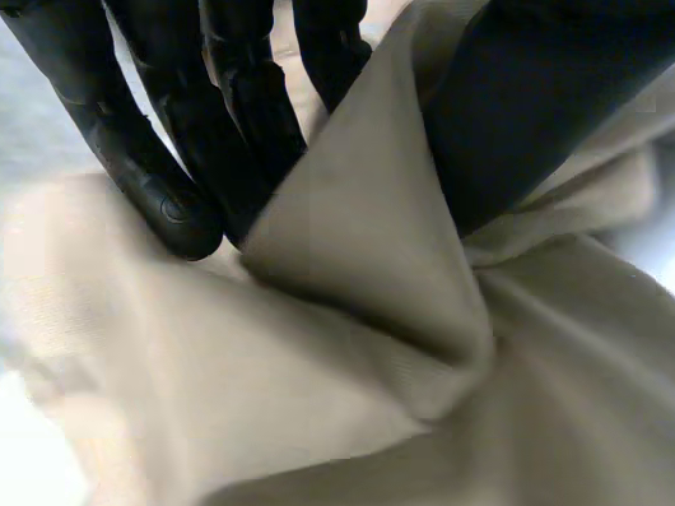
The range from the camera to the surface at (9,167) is 56 centimeters.
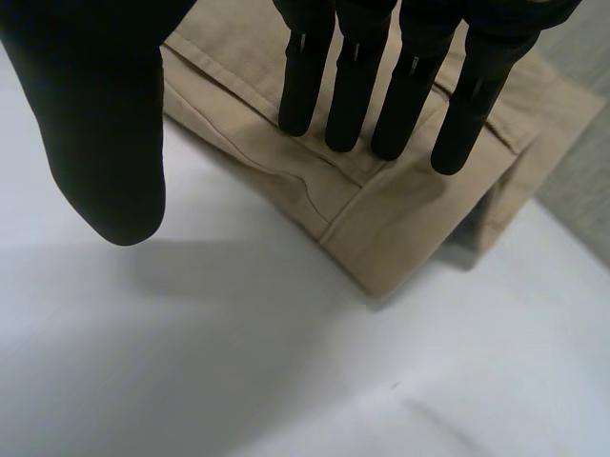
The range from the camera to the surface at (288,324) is 30 centimeters.
